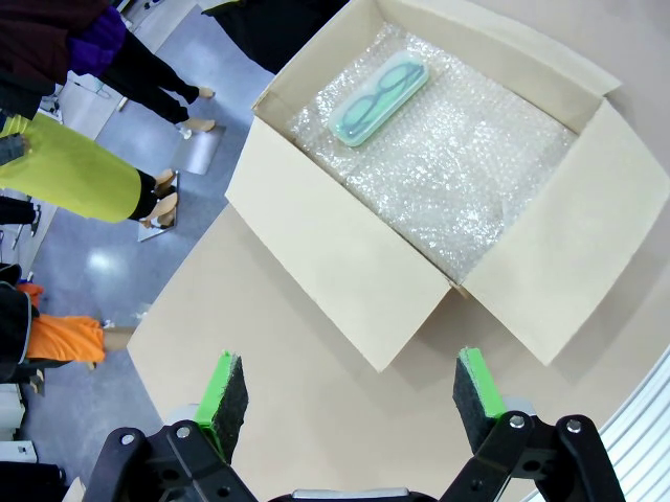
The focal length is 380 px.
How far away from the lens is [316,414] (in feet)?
1.526

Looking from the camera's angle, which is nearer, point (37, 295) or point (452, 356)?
point (452, 356)

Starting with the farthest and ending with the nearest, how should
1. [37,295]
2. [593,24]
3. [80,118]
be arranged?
[80,118] > [37,295] > [593,24]

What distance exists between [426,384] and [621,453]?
0.839 ft

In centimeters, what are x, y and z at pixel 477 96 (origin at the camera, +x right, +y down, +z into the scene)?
(18.9, -21.1, 44.5)

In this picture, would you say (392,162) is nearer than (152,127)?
Yes

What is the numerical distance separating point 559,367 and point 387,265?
0.225 m

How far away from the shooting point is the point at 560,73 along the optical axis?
0.320 meters

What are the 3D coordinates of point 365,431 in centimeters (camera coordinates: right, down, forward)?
(3.9, 21.4, 43.2)

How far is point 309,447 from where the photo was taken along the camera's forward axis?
1.505 ft

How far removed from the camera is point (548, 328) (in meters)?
0.307

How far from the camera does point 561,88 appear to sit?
1.103 feet

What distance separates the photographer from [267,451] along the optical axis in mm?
483

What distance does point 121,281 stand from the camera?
6.876ft

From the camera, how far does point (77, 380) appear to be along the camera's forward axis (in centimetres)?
208.5

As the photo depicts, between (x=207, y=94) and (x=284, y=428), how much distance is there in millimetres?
2132

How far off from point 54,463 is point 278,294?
3126mm
